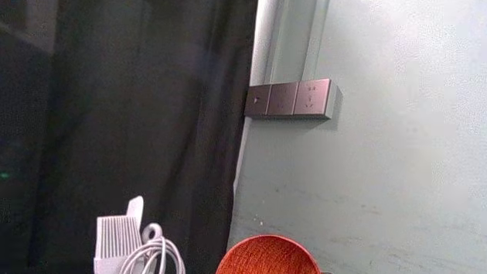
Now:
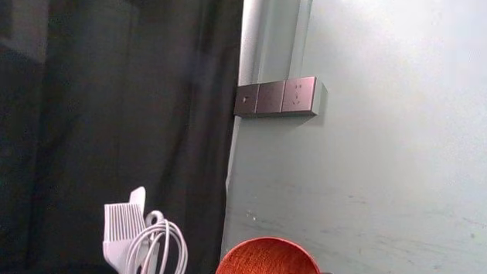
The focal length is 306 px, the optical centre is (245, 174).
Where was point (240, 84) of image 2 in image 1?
[251, 84]
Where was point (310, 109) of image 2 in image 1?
[323, 113]
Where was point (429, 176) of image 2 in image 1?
[448, 188]
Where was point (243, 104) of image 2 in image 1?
[253, 104]
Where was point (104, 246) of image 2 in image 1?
[95, 263]
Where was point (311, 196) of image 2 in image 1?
[321, 203]
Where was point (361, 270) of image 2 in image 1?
out of view
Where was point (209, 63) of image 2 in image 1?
[221, 62]
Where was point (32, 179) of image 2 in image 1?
[36, 176]
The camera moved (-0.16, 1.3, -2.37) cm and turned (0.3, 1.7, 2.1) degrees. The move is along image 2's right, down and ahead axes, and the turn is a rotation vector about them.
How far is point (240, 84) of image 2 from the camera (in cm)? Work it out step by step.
Same point in image 1: (251, 84)
Lens distortion: small
Without the rotation = (251, 84) rotated by (-0.3, -1.7, -2.1) degrees = (239, 86)
Disparity in y = 86 - 84 = 2 px, too small to triangulate
Estimated depth: about 91.1 cm
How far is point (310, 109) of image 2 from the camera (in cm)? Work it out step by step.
Same point in image 1: (323, 113)
Lens distortion: small
Without the rotation = (323, 113) rotated by (-0.3, -1.7, -2.1) degrees = (311, 112)
Disparity in y = 112 - 109 = 3 px, too small to triangulate
Estimated depth: about 73.0 cm
